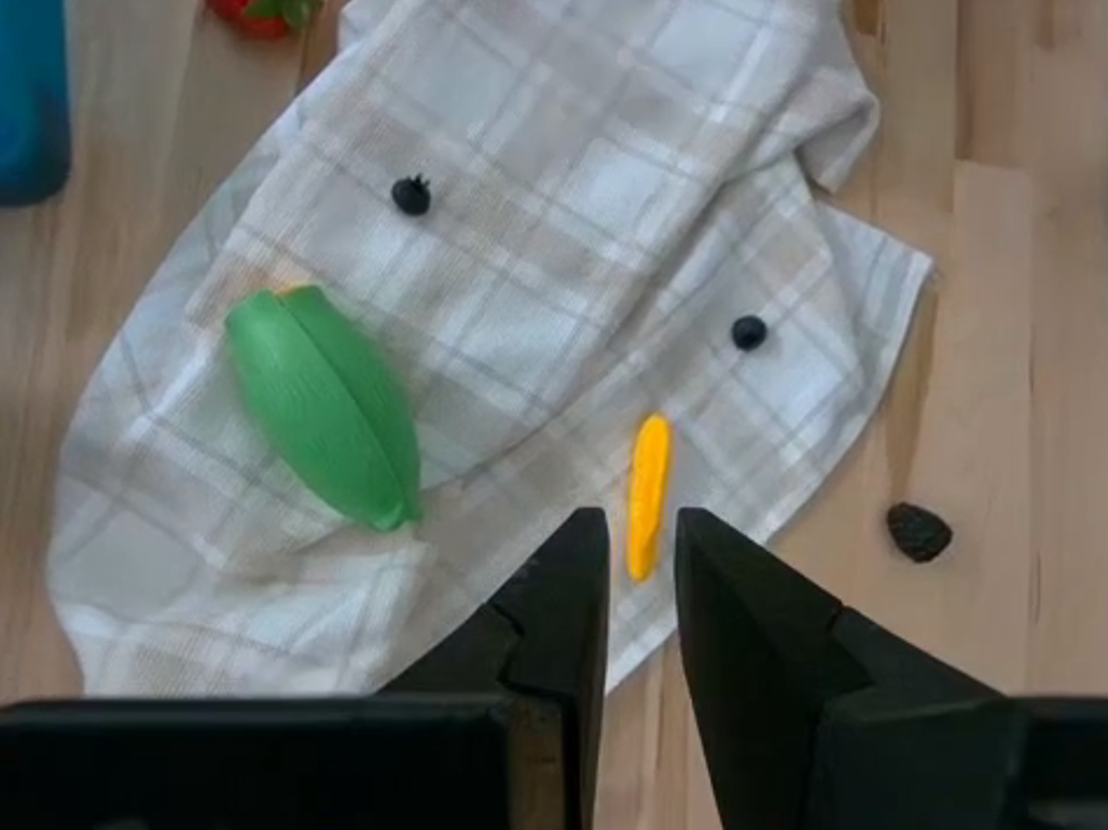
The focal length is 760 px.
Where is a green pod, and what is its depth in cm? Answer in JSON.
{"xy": [323, 407], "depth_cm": 24.1}
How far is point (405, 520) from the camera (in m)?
0.26
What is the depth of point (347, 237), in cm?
28.2
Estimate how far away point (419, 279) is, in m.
0.29
